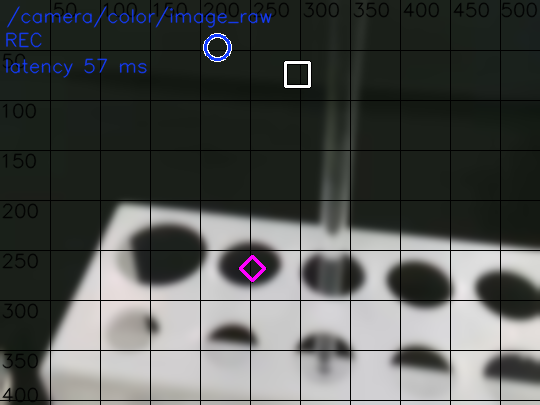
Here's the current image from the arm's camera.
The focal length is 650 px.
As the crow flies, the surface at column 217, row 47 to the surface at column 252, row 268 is 29.3 cm.
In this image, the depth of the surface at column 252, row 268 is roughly 23.1 cm.
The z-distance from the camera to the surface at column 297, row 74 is 46.0 cm.
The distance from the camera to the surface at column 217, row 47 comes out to 48.6 cm.
